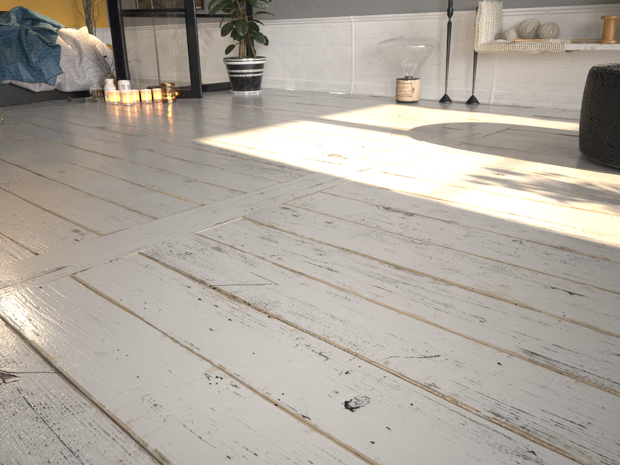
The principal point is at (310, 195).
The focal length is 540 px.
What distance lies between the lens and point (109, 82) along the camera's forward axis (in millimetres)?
4008

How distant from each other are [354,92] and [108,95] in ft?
6.23

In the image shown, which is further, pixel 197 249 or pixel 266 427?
pixel 197 249

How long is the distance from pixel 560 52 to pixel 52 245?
9.07 feet

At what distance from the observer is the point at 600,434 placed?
0.65 m

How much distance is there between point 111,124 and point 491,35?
7.68 feet

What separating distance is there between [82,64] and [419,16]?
8.64 feet

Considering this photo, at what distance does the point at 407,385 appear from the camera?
2.45 ft

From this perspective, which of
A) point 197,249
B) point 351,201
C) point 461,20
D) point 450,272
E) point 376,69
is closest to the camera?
point 450,272

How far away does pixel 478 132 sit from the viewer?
8.41 ft

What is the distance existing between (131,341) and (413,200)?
94 cm

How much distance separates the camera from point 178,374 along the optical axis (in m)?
0.78

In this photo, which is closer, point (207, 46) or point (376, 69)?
point (376, 69)

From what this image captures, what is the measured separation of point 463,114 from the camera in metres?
3.13

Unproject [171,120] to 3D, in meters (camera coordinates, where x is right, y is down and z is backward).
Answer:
(-0.82, -0.45, -3.17)

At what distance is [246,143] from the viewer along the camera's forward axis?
2440 mm

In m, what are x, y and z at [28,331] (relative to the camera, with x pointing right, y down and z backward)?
(-0.48, 0.23, -0.91)

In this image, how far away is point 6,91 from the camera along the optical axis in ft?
13.1

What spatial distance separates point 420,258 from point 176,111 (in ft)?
8.94

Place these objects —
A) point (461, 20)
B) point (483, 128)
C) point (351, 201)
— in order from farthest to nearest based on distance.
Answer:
1. point (461, 20)
2. point (483, 128)
3. point (351, 201)

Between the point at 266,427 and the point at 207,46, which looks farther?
the point at 207,46

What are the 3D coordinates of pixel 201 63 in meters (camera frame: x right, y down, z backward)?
(-0.94, -1.15, -4.64)

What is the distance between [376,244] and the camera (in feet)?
4.08
